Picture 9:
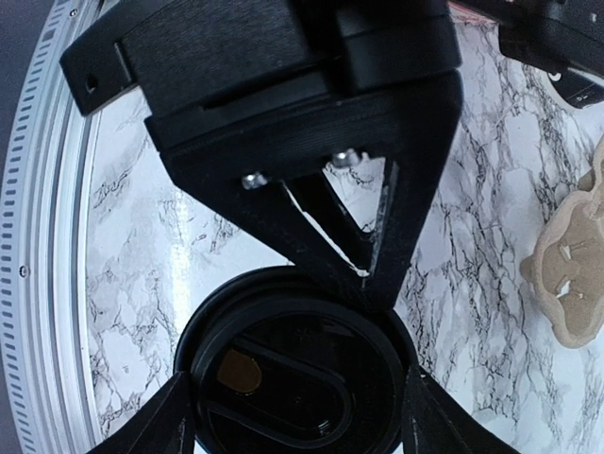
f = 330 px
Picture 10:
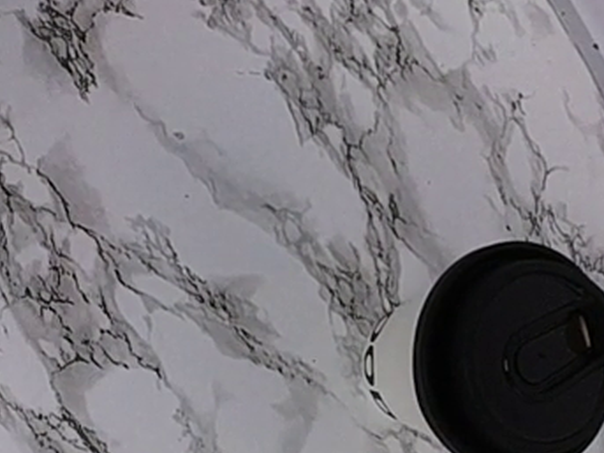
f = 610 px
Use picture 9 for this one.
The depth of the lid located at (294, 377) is 10.1 centimetres.
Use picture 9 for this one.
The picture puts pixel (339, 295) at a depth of 10.1 centimetres.
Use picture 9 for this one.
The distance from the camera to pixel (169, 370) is 21.2 centimetres.
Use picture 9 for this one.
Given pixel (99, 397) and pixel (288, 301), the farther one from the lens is pixel (99, 397).
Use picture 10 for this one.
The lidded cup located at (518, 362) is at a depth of 19.7 centimetres.
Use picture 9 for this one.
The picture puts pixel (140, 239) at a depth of 22.3 centimetres.
